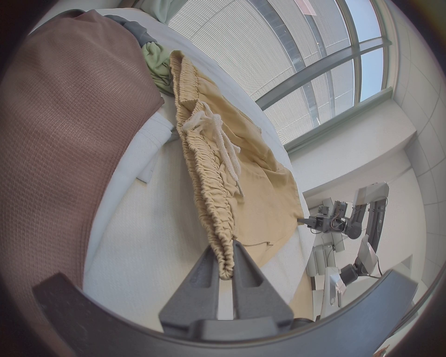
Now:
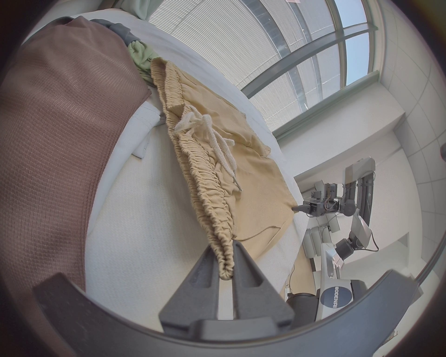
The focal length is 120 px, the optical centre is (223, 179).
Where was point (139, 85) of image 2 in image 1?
[150, 93]
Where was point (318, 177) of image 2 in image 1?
[326, 194]
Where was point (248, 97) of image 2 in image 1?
[262, 108]
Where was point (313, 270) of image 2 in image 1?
[313, 289]
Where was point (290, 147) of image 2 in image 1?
[300, 162]
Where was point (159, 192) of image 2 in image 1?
[165, 225]
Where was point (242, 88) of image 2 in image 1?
[257, 99]
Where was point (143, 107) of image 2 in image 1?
[153, 120]
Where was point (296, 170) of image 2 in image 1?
[304, 187]
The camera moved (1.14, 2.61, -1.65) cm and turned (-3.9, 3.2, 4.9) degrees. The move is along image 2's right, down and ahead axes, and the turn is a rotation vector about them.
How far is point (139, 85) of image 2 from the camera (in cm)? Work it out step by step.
In image 1: (150, 93)
Lens distortion: too large to triangulate
Depth ≈ 12.3 cm
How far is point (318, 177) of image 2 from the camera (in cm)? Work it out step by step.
In image 1: (326, 194)
Lens distortion: too large to triangulate
Depth ≈ 205.4 cm
